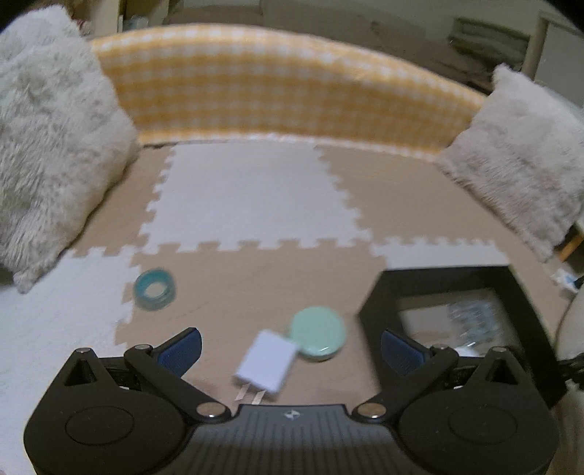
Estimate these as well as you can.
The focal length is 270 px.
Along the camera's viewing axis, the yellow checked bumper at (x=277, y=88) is 0.410 metres out.
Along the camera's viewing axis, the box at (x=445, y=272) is 0.239 metres out.
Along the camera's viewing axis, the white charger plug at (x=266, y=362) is 0.199 metres out.
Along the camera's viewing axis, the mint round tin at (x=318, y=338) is 0.229 metres out.
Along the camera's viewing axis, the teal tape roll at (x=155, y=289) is 0.251 metres out.
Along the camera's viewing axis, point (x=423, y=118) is 0.485 metres out.
